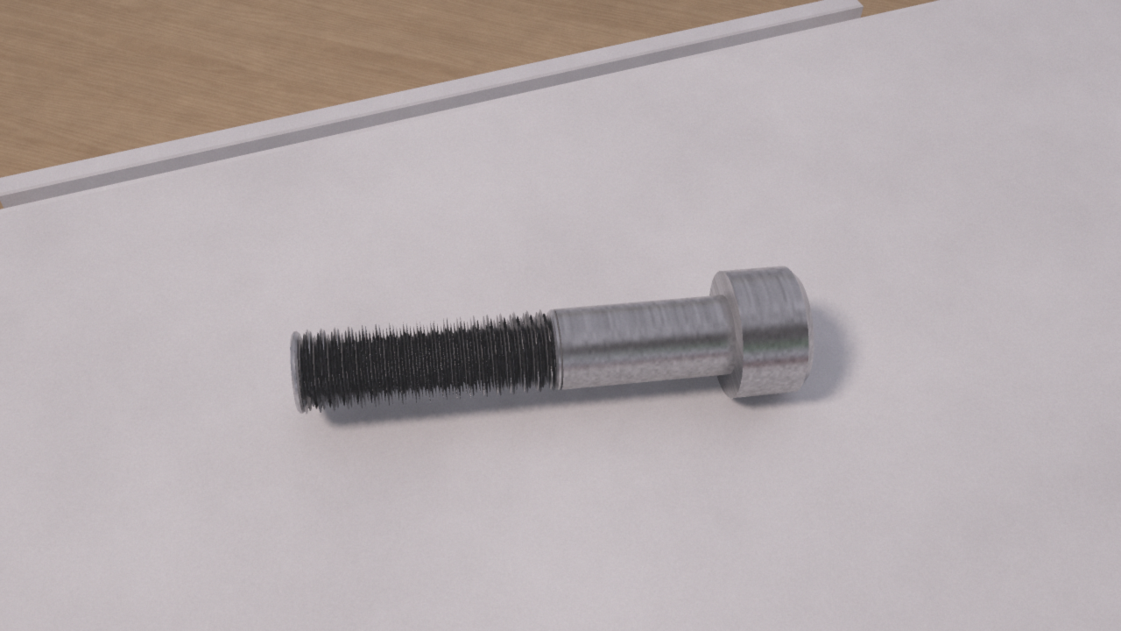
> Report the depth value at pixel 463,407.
about 28.5 cm
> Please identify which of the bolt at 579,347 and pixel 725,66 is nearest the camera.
the bolt at 579,347
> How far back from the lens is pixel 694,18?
about 286.0 cm
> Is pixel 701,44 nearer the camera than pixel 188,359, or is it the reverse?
pixel 188,359
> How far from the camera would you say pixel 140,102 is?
about 257.4 cm
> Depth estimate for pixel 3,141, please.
about 247.1 cm
